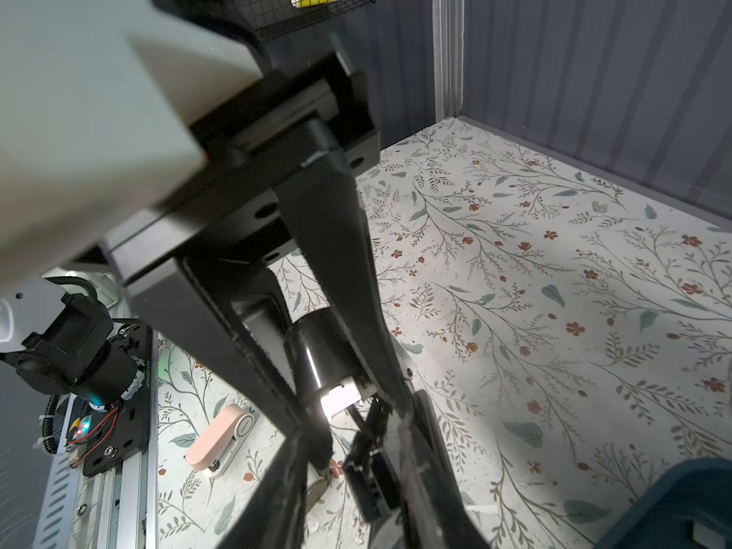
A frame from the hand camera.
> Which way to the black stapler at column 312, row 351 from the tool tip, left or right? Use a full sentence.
The lateral correction needed for the black stapler at column 312, row 351 is to the left.
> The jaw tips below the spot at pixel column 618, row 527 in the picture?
No.
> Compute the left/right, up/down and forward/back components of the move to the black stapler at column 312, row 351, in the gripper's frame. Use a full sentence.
In the tool frame, the offset from the fingertips to the black stapler at column 312, row 351 is 0.012 m to the left, 0.020 m up and 0.016 m forward.
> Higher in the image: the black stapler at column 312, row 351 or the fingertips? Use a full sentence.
In the image, the black stapler at column 312, row 351 appears higher than the fingertips.
